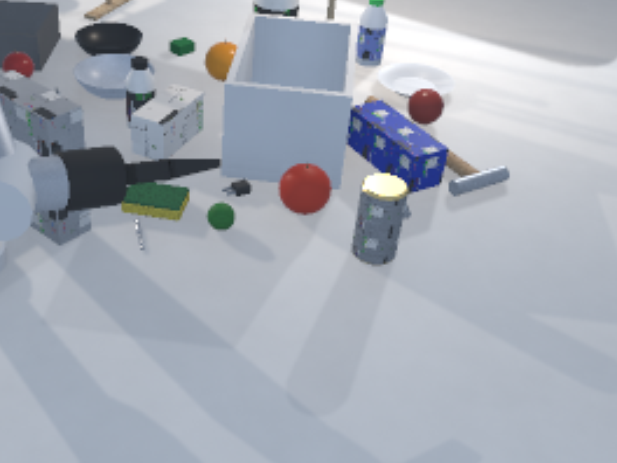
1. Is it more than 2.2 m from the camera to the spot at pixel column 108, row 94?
No.
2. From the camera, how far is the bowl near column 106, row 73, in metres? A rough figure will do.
1.7
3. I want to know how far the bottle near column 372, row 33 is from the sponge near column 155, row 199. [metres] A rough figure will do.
0.7
